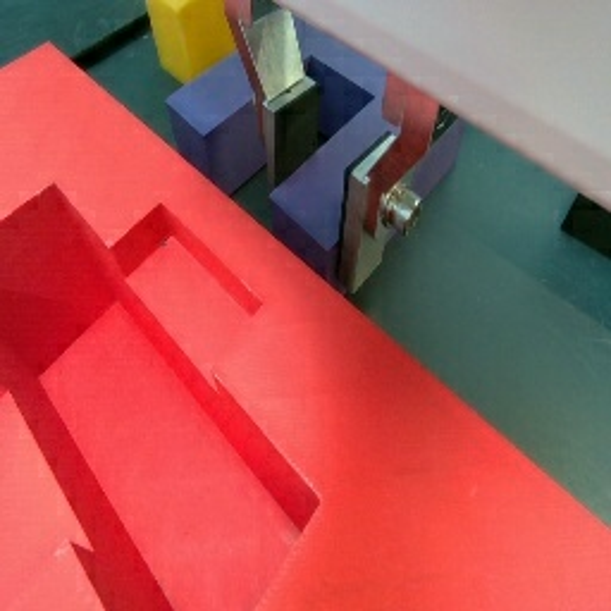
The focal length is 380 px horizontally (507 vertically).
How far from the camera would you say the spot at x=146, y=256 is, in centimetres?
10.8
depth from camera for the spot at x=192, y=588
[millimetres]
102
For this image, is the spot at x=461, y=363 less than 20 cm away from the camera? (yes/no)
Yes
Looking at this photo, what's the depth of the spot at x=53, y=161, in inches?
4.5
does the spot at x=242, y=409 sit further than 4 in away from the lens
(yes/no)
No
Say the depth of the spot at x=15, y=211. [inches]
4.2
